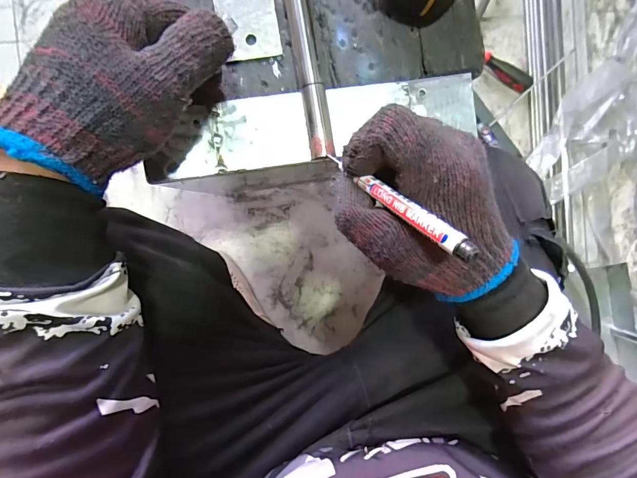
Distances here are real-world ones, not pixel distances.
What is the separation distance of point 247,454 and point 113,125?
0.263m

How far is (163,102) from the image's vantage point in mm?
201

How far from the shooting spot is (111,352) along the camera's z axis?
222 mm

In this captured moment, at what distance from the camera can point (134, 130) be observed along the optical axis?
0.649 ft

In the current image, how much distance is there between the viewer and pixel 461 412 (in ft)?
1.126

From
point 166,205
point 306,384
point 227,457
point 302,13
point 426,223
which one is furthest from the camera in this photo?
point 166,205

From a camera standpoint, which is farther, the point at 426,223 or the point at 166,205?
the point at 166,205

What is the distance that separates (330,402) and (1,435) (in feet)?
0.735

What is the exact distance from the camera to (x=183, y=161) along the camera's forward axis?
0.905 feet

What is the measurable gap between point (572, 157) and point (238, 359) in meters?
0.720

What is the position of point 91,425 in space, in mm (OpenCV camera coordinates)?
(-120, 99, 209)

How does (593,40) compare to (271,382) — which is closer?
(271,382)

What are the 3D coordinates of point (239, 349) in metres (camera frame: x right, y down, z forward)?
(-0.065, 0.092, 0.322)

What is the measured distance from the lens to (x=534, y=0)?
69.7 centimetres

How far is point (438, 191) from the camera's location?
20.0 cm

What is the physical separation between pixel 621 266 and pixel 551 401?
57.3 cm

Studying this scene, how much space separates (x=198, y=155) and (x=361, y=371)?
0.231m

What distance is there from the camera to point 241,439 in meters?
0.310

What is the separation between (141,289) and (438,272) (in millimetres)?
204

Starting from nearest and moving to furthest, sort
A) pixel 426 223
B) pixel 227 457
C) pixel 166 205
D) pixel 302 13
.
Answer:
pixel 426 223
pixel 302 13
pixel 227 457
pixel 166 205

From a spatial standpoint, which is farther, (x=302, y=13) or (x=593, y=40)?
(x=593, y=40)

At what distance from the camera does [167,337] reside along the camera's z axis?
28.2cm

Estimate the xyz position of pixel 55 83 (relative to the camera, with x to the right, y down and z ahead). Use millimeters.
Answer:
(-123, -72, 184)
